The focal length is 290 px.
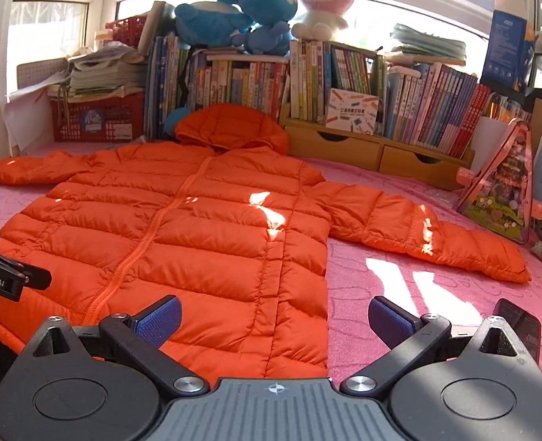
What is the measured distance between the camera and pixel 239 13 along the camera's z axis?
0.608 m

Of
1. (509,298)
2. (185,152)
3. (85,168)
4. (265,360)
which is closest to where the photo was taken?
(265,360)

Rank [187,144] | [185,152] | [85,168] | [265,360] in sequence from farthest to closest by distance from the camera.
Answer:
[187,144] → [185,152] → [85,168] → [265,360]

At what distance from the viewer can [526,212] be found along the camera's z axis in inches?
16.91

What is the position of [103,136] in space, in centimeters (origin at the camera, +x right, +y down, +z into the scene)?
(-49.0, -24.8, 73.4)

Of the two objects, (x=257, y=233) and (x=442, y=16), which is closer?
(x=257, y=233)

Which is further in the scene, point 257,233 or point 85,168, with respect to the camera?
point 85,168

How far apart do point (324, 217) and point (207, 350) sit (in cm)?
25.3

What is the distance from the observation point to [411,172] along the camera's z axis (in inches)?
25.96

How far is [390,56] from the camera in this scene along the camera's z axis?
0.598 metres

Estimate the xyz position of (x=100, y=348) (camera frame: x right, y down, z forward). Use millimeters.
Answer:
(-57, 42, 79)

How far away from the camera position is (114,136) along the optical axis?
72.9 centimetres

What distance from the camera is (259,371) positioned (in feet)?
0.599

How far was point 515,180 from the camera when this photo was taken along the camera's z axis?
1.429 ft

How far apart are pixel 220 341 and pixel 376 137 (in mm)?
605

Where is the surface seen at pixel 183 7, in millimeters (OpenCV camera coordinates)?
(-216, -522, 554)

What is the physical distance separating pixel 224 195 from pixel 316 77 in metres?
0.459

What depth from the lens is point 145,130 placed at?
2.376ft

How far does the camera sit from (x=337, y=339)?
9.76 inches

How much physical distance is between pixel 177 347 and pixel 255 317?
70 mm

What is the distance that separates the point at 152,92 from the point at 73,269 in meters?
0.588

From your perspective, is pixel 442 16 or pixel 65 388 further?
pixel 442 16

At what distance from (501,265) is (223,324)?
410 millimetres
